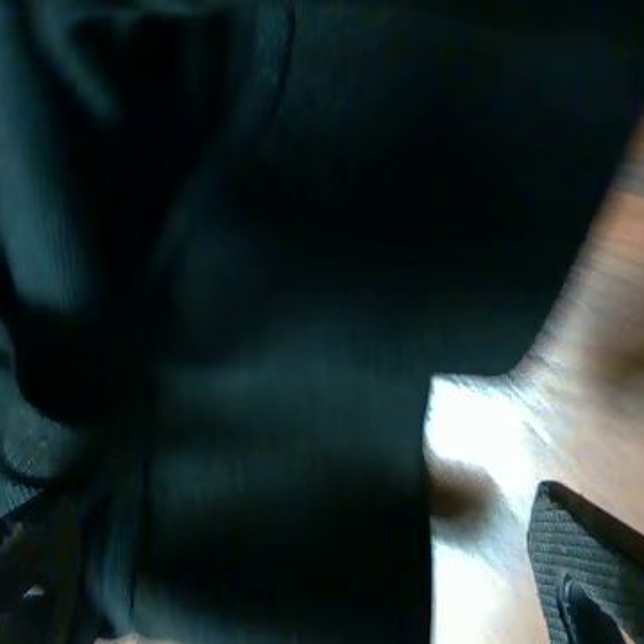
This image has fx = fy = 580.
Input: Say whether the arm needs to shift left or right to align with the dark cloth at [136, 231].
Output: Left.
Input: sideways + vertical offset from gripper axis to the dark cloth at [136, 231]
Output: It's 1.4 in to the left and 1.4 in up.
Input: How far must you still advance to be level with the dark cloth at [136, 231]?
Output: 2.0 in from the fingertips.
